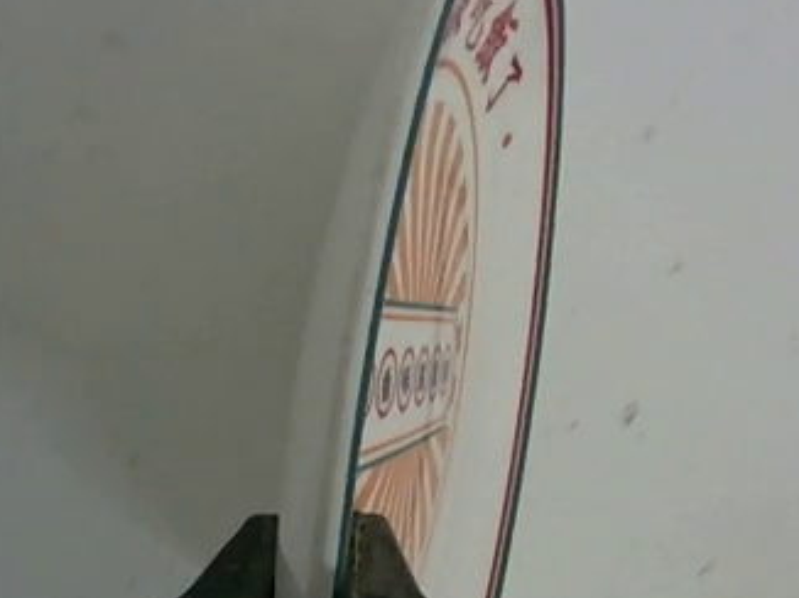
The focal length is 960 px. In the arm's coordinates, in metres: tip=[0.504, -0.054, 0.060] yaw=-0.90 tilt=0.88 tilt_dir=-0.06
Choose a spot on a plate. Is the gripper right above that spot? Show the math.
Plate: at (415, 393)
Going straight down, the gripper lands at: (157, 465)
Error right in the image ≈ 0.049 m
Error up in the image ≈ 0.010 m
Image right, in the arm's axes = (cos(yaw), sin(yaw)) = (cos(-0.90), sin(-0.90)) = (0.622, -0.783)
Image up, in the arm's axes = (-sin(yaw), cos(yaw)) = (0.783, 0.622)
Move = error right × image right + error up × image up = 0.049 × (0.622, -0.783) + 0.010 × (0.783, 0.622) = (0.038, -0.032) m
Target = tip + move = (0.504, -0.054) + (0.038, -0.032) = (0.542, -0.086) m
Length of the move = √(0.038² + (-0.032)²) = 0.050 m
Lined up (within 0.02 m)? 0.050 ≥ 0.02, so no
